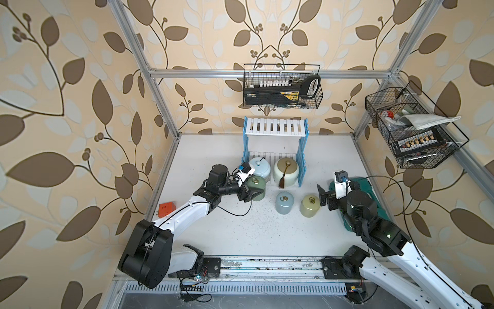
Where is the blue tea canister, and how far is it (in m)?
(284, 200), 0.845 m
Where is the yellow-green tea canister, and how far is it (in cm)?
(310, 204), 83.8 cm
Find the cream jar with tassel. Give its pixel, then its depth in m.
(286, 170), 0.907 m
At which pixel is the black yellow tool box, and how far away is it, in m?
(266, 94), 0.843 m
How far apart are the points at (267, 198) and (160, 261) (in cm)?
59.6
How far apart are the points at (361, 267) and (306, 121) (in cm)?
59.9
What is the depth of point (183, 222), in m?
0.501
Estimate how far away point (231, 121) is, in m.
1.188
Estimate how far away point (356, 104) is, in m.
1.089
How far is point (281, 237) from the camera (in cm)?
83.7
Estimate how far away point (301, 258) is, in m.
0.778
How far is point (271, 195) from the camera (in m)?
0.961
